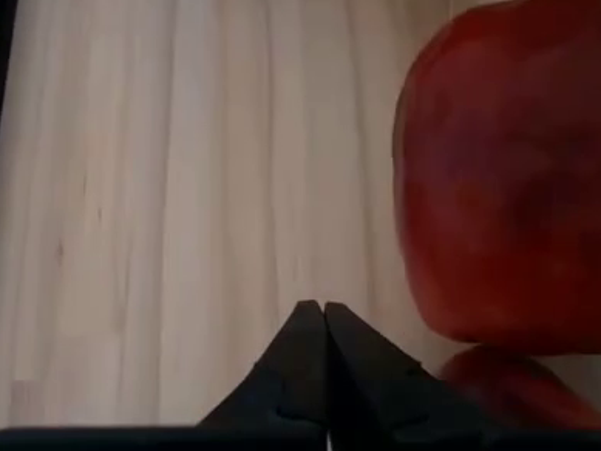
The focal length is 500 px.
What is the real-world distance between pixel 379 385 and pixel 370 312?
0.355 feet

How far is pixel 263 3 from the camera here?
0.235m

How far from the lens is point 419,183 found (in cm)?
11.9

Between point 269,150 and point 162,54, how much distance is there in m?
0.090

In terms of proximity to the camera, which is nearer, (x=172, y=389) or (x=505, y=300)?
(x=505, y=300)

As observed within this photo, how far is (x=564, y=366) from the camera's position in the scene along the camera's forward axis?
0.486ft

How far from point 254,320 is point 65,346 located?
4.03 inches

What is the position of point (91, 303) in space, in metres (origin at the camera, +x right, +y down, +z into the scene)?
(-0.098, 0.037, 0.231)

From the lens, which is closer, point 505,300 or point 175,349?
point 505,300

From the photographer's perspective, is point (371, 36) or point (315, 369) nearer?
point (315, 369)

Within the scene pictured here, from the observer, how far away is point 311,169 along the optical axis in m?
0.201

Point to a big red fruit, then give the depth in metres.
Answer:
(560, 176), 0.100 metres

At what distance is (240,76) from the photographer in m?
0.229

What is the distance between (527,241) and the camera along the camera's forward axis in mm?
105

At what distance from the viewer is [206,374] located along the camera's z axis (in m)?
0.197

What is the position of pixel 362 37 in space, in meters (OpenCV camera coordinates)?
(0.025, -0.076, 0.207)

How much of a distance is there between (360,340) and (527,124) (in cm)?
5.6

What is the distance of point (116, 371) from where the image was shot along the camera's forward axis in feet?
0.705
